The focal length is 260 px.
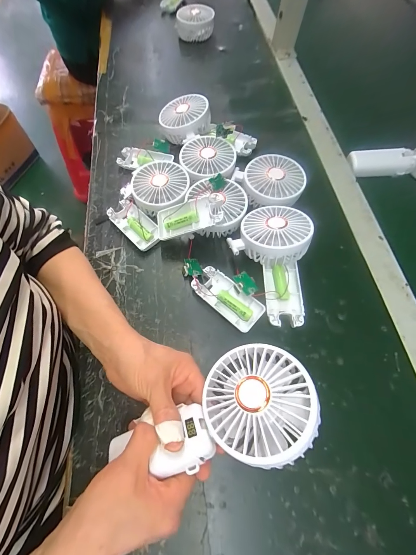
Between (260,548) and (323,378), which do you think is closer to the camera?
(260,548)

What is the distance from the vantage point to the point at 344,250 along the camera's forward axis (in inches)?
15.62

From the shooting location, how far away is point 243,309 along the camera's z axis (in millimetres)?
338

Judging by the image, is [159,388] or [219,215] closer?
[159,388]

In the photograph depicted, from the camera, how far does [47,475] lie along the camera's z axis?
241 millimetres

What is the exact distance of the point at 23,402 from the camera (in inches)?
7.86

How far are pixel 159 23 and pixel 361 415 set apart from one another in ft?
3.11

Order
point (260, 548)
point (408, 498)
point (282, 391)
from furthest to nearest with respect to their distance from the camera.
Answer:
point (408, 498), point (260, 548), point (282, 391)

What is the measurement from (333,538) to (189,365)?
21.1cm

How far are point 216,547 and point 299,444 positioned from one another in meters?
0.17

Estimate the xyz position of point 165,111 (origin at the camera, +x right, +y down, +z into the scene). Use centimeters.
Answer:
(-8.0, -29.5, 45.4)

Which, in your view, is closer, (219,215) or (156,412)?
(156,412)

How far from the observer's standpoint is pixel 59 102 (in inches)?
35.23

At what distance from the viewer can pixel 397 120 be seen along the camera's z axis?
82.0 cm

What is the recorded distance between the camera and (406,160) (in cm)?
46.0

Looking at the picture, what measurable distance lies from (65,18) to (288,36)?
58.0cm

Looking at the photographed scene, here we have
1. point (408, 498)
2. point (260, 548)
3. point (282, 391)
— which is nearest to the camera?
point (282, 391)

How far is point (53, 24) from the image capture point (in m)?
0.70

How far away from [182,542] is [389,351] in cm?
30.0

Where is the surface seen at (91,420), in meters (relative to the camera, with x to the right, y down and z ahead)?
(-0.134, 0.161, 0.288)

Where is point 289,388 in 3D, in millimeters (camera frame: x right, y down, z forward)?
(58, 82, 207)

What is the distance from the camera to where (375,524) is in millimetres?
277

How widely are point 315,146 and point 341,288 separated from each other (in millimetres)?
268
